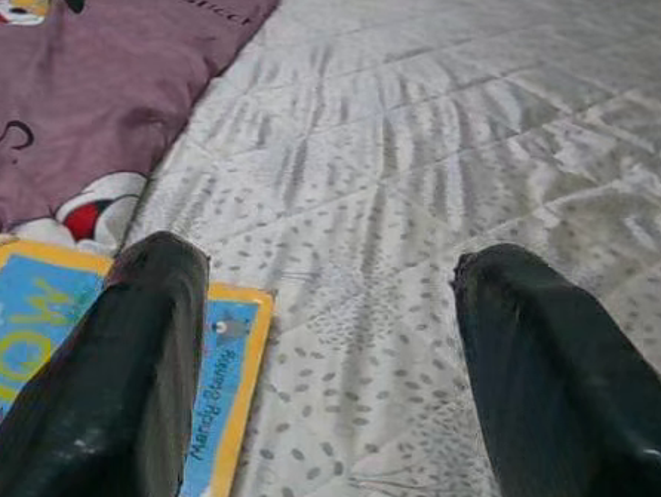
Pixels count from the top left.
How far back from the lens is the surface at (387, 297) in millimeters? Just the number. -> 409
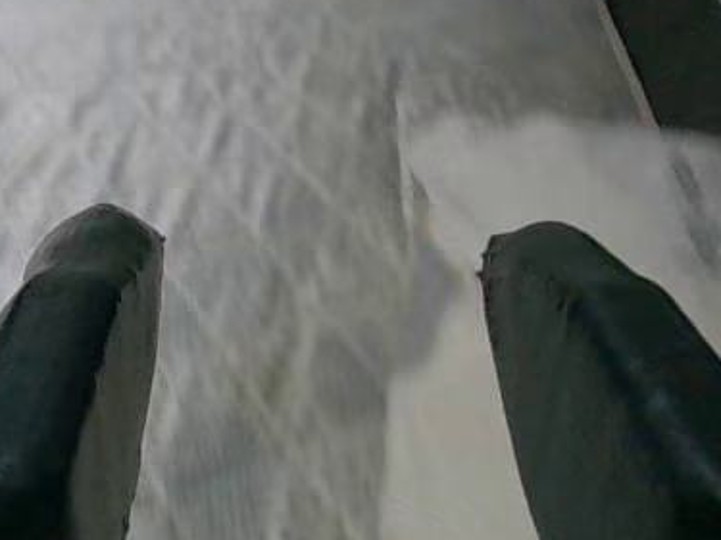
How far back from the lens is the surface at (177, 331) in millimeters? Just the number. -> 574
